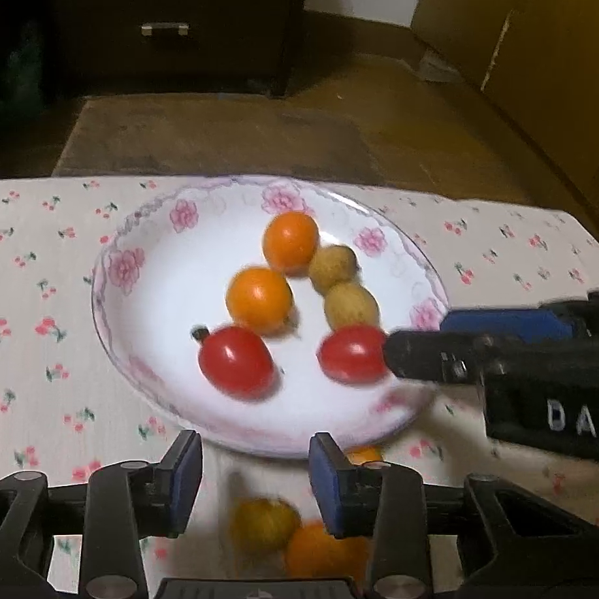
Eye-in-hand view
The depth of the yellowish fruit is 18.0 cm.
The actual distance between the yellowish fruit at (264, 525) and the orange at (323, 551) is close to 2.5 cm.
The true width of the yellowish fruit is 2.9 cm.
